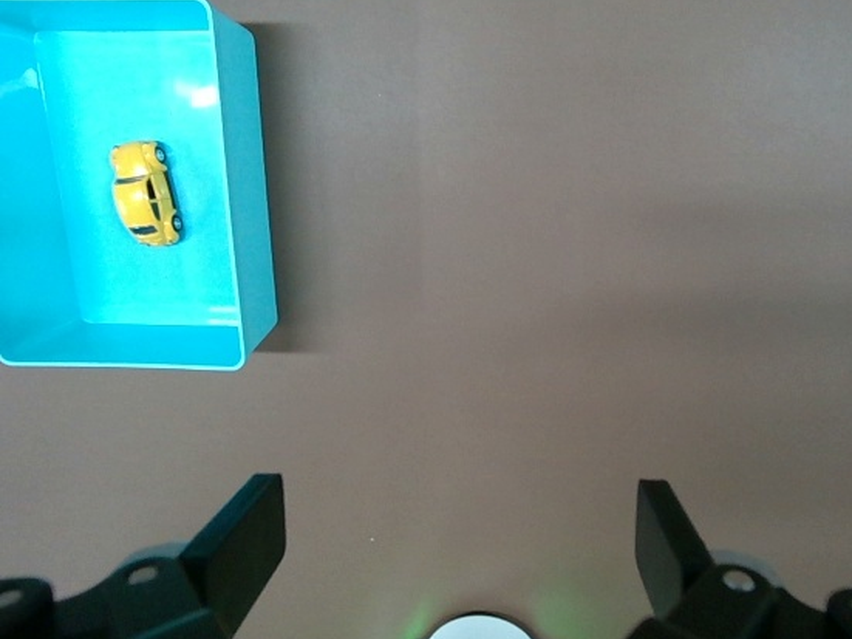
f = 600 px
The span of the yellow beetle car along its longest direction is 102 mm.
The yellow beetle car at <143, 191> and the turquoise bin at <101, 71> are 131 mm apart.
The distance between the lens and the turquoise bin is 592 mm.
